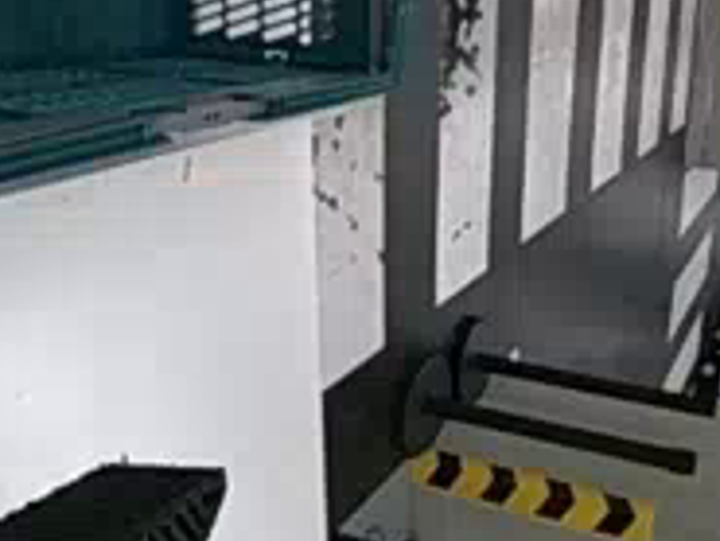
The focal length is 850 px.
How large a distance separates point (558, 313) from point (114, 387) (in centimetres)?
357.3

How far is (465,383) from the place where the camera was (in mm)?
3004

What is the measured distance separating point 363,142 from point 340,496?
0.985 meters

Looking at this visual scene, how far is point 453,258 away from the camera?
2.821m

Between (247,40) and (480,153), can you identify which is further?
(480,153)

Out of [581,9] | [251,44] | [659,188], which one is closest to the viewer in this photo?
[251,44]

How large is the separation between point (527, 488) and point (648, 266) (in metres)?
3.472

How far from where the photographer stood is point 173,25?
1.791ft

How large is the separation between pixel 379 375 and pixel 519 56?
50.68 inches

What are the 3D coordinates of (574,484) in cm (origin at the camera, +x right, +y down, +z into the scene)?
(65.7, 65.9, 255.7)

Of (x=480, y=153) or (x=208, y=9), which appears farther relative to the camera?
(x=480, y=153)

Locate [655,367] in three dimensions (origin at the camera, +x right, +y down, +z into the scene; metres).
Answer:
(2.414, 0.812, 6.661)

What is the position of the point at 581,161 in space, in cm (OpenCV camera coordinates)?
(105.1, -51.6, 388.4)

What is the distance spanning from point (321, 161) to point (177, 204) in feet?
4.865

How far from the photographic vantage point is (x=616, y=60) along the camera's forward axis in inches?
162.39

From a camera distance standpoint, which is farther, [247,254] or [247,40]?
[247,254]

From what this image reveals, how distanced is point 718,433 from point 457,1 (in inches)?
69.38

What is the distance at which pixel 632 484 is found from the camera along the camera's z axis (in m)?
2.637

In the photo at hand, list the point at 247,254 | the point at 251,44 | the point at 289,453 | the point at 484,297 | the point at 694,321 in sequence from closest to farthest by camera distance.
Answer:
1. the point at 251,44
2. the point at 247,254
3. the point at 289,453
4. the point at 484,297
5. the point at 694,321

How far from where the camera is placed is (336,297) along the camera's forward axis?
87.83 inches

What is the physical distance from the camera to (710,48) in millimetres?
6121

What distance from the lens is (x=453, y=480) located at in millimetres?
2730

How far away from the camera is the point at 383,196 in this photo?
92.01 inches
